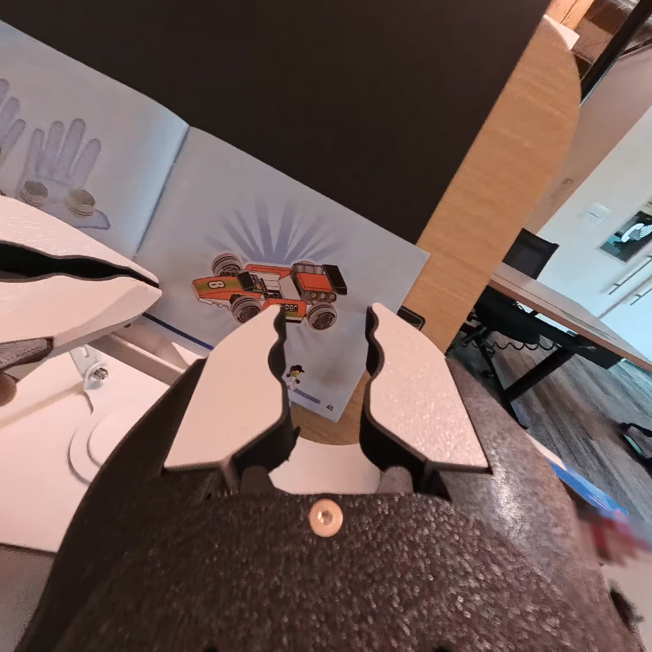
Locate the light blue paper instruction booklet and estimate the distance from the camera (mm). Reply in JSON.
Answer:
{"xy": [289, 225], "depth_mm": 137}

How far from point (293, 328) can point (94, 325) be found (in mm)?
81

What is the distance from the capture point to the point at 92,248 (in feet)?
0.37

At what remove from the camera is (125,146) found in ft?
0.43

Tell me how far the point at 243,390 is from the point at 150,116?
0.460ft

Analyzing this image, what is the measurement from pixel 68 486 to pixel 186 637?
26.7cm

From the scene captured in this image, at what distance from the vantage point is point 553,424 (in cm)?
205.0

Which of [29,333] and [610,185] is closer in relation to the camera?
[29,333]

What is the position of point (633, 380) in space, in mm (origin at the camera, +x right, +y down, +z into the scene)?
(4363, 772, 3877)

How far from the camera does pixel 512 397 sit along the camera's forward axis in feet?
6.63

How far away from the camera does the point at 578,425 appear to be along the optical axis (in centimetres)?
220.3

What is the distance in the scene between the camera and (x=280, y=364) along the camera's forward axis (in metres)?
0.10

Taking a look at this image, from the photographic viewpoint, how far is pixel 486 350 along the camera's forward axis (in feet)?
7.21

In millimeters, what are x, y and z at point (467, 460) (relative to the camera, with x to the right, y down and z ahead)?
(32, 31, 63)

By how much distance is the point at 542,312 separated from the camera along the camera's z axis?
4.368 feet

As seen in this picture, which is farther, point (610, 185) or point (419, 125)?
point (610, 185)

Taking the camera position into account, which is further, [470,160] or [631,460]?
[631,460]

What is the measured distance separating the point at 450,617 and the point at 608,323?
19.572 ft
